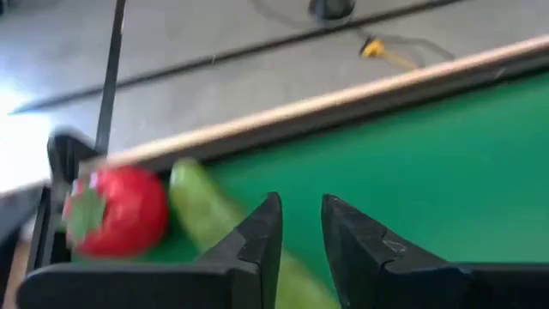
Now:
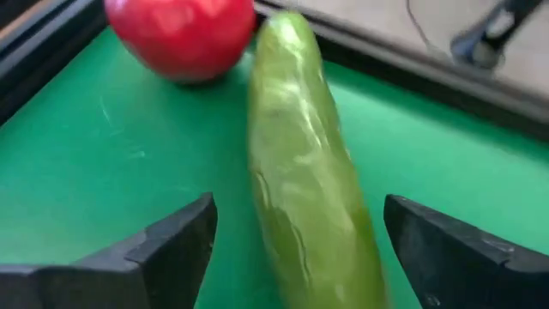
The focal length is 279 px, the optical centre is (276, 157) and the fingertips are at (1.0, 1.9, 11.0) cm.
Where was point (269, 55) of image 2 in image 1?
[188, 207]
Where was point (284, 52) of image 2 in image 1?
[196, 202]
